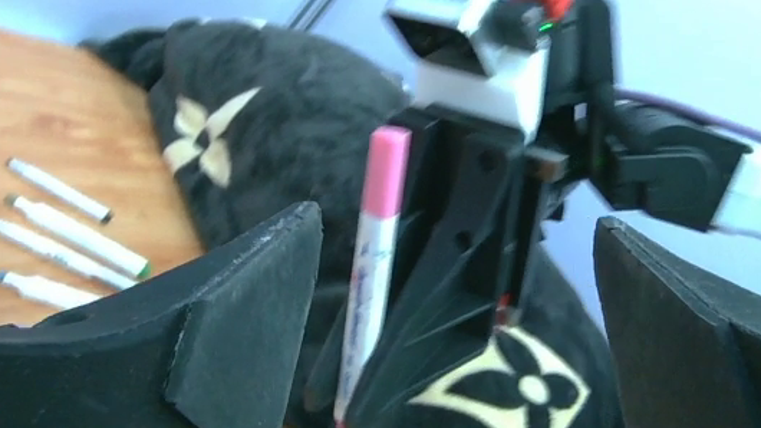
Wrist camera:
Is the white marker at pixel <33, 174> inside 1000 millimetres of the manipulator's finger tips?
yes
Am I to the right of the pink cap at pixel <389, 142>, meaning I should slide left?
yes
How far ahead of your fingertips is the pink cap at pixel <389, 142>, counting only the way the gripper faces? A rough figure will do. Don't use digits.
forty-three millimetres
